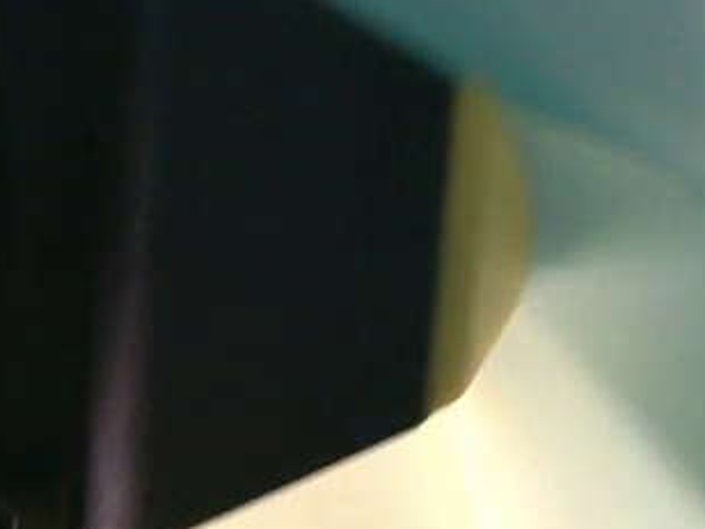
When you look at this photo, can you tell me which of the two, pixel column 584, row 3 or pixel column 381, row 369, is positioned farther away from the camera that took it? Use a full sentence.
Of the pair pixel column 584, row 3 and pixel column 381, row 369, the one farther out is pixel column 584, row 3.
Assess if pixel column 621, row 401 is at a larger distance from the camera than pixel column 177, row 273. Answer yes or no.
Yes.
How far from pixel column 26, row 406 is pixel column 621, row 401? (in m) Use a full sentence.
From pixel column 621, row 401 to pixel column 26, row 406 it is 0.084 m.
From the camera, how far is pixel column 26, row 406? (in m) Use a full sentence.
The range from the camera to pixel column 26, row 406 is 0.082 m.
depth of pixel column 216, row 182
(in m) Use a full sentence.
Pixel column 216, row 182 sits 0.081 m from the camera.
Pixel column 493, row 115 — depth? (in m) Use a full sentence.
The depth of pixel column 493, row 115 is 0.096 m.
